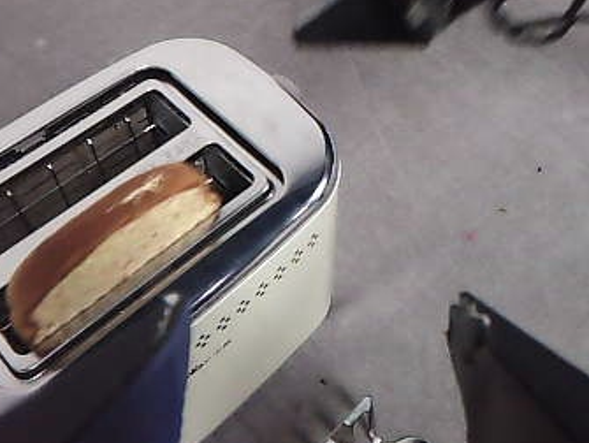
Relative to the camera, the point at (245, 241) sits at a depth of 39.9 cm.
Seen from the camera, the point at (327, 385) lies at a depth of 54.9 cm.
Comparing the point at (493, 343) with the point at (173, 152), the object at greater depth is the point at (173, 152).
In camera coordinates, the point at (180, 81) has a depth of 45.5 cm.
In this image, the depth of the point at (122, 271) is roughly 36.9 cm.
